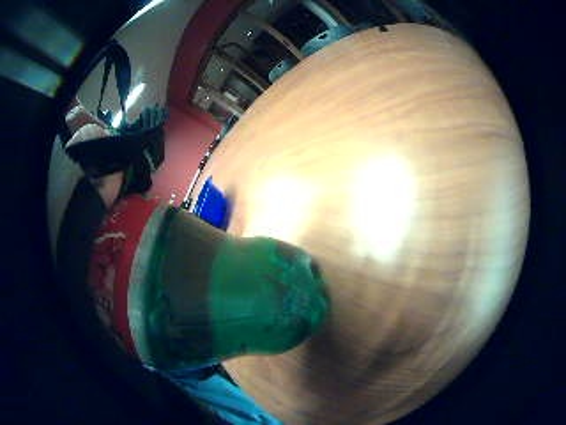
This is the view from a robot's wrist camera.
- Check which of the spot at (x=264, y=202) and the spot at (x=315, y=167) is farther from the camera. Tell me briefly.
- The spot at (x=264, y=202) lies farther out.
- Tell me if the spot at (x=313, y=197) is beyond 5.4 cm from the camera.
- yes
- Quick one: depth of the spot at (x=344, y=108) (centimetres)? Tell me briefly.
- About 12.0 cm from the camera.
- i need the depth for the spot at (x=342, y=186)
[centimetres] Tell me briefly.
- Maybe 9.2 cm.
